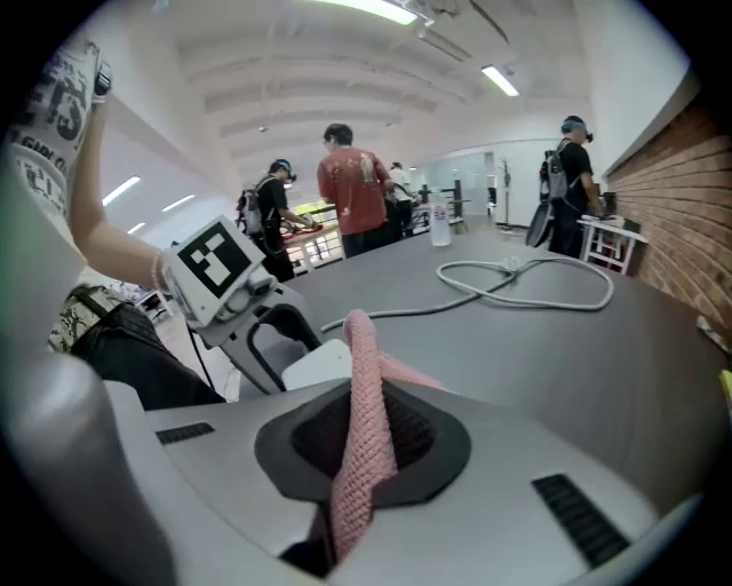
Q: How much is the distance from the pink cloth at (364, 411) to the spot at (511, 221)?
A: Roughly 550.5 cm
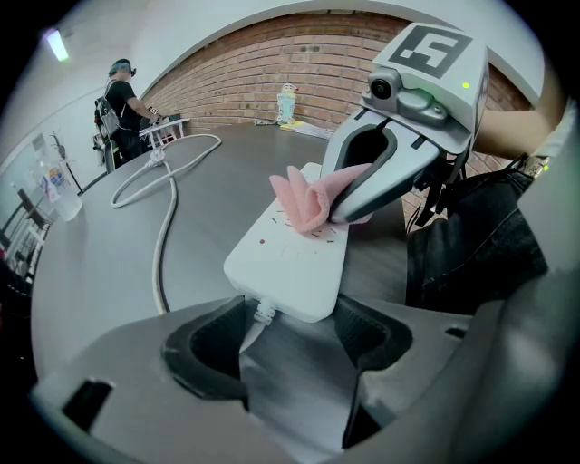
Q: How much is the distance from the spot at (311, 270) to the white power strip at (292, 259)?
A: Roughly 1.6 cm
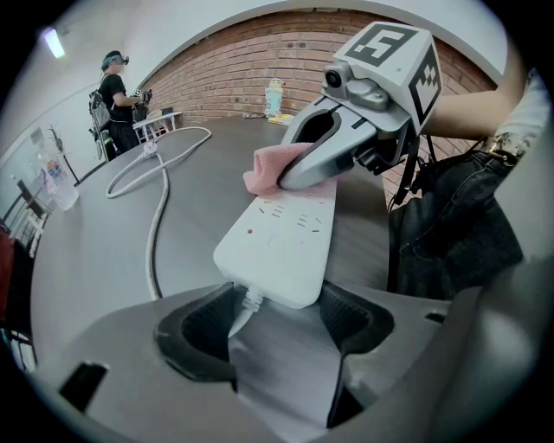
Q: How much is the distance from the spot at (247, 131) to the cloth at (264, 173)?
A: Roughly 40.3 cm
